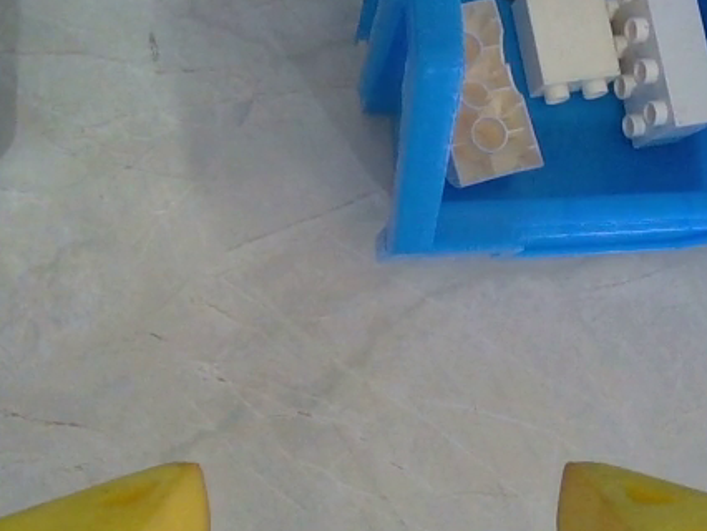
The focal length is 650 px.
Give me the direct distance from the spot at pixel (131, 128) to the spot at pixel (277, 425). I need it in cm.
12.1 centimeters.
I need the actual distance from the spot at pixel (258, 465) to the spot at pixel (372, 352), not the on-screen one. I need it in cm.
5.7 centimeters.
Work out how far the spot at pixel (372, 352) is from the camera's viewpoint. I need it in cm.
24.3 centimeters.
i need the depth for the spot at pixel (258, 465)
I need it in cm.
23.5 centimeters.
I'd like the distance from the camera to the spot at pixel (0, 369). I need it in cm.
23.0 centimeters.
